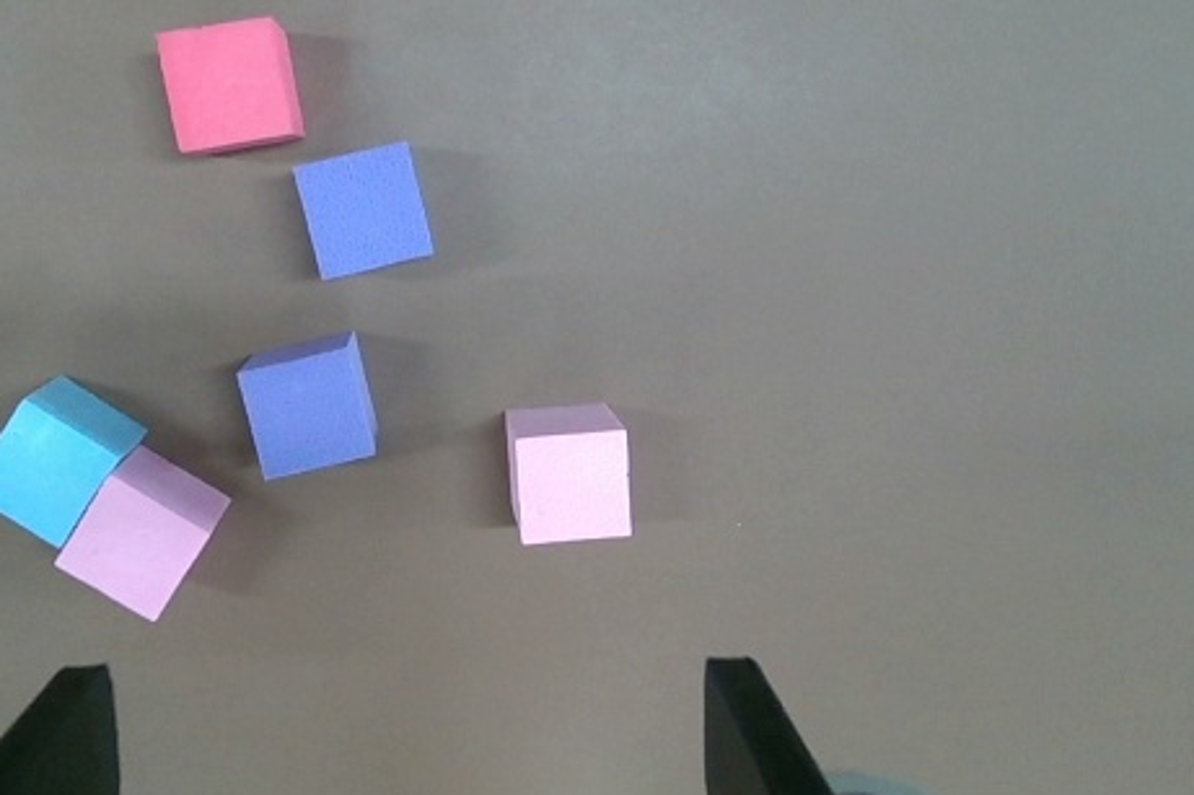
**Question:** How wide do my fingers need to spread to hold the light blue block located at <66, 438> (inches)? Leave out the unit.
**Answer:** 2

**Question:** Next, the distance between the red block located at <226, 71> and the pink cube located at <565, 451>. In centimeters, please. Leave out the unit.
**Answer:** 26

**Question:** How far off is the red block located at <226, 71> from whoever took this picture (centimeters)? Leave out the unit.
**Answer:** 50

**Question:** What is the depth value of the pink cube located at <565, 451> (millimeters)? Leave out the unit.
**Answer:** 539

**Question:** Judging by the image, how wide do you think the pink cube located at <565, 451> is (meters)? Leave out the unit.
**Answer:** 0.06

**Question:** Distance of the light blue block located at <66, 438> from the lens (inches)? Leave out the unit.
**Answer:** 21

